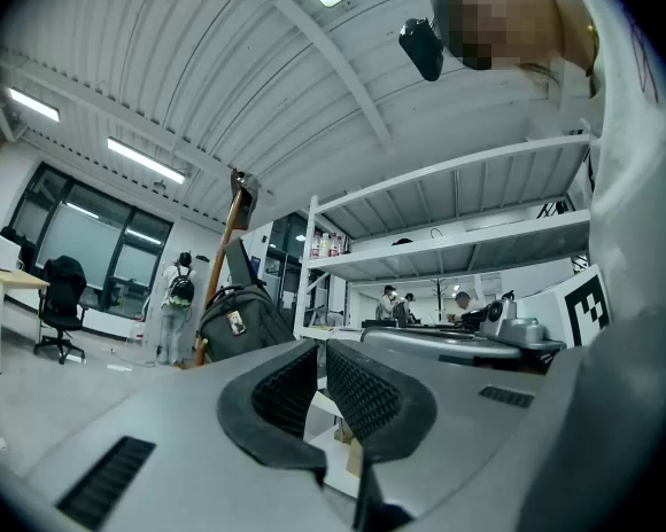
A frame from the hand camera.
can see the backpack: true
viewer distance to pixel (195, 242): 3.1 meters
